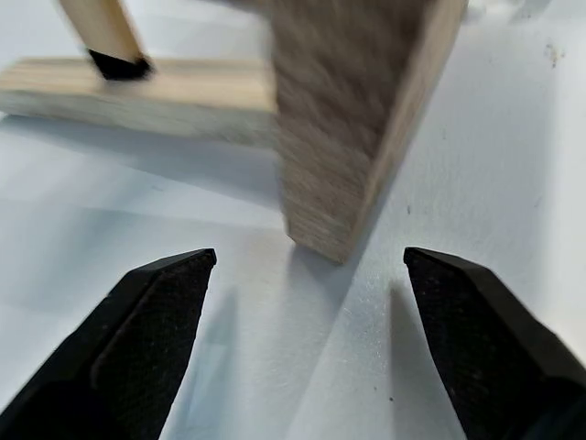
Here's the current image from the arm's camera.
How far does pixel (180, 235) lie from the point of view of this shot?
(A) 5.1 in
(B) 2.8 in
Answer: (A)
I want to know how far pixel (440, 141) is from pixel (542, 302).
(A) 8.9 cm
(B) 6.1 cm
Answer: (A)
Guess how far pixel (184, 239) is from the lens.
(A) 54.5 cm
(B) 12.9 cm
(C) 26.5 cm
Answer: (B)
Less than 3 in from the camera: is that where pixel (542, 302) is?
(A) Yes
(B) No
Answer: (B)
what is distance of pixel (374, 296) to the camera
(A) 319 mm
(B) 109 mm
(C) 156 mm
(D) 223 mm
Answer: (B)
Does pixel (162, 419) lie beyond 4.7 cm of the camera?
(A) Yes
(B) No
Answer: (A)
